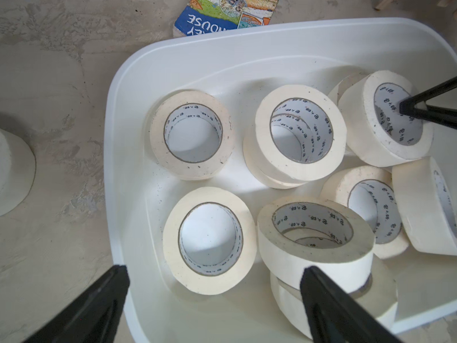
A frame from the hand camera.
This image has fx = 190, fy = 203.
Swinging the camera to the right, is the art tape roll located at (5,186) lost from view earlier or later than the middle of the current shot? earlier
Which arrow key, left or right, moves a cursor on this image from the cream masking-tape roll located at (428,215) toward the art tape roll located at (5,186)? left
